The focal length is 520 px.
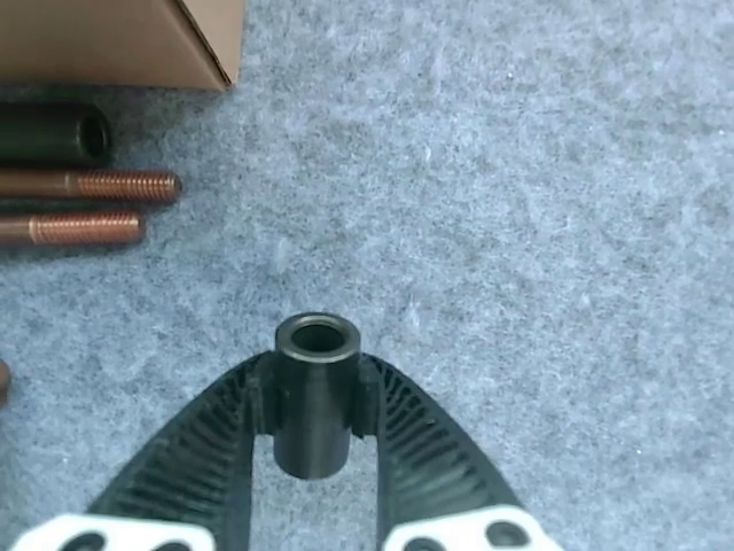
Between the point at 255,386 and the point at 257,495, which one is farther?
the point at 257,495

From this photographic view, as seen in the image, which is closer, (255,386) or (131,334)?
(255,386)

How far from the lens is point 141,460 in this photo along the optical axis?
0.09 m

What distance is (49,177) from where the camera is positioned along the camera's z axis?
0.495 ft

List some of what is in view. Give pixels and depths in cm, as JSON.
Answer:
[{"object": "sleeve", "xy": [311, 425], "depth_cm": 11.4}]

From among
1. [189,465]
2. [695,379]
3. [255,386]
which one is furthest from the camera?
[695,379]

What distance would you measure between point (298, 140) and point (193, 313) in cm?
6.3

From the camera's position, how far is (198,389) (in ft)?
0.52

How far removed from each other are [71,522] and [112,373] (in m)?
0.09

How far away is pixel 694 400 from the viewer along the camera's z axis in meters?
0.15

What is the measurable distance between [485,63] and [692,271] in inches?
3.46

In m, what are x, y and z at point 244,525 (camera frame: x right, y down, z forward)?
(-0.023, 0.043, 0.089)

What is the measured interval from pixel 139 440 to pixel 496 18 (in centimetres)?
16.8

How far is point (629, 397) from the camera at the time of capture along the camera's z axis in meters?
0.15

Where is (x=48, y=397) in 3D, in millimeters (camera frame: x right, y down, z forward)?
(-100, 37, 158)

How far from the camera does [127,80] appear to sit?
6.20 inches

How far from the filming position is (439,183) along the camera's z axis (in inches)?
6.26

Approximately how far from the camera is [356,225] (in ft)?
0.52
